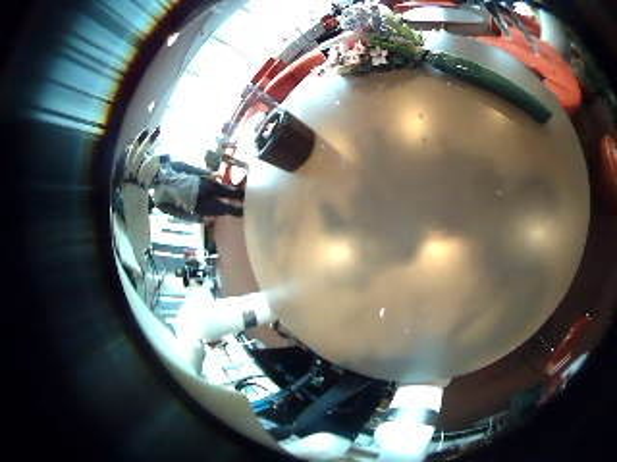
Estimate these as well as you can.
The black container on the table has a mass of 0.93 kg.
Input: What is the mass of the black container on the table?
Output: The black container has a mass of 0.93 kg.
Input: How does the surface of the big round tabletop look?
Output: It looks smooth and slightly shiny, with blurry bright reflections of lights on it.
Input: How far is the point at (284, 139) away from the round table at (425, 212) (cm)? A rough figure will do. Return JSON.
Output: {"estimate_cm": 27}
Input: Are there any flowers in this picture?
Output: Yes, there are flowers.
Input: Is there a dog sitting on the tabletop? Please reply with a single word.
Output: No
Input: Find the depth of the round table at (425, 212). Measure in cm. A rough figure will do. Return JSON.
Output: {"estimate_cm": 18}
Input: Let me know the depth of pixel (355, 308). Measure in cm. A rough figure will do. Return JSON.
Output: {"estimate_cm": 19}
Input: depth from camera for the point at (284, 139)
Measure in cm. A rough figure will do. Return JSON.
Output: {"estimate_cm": 23}
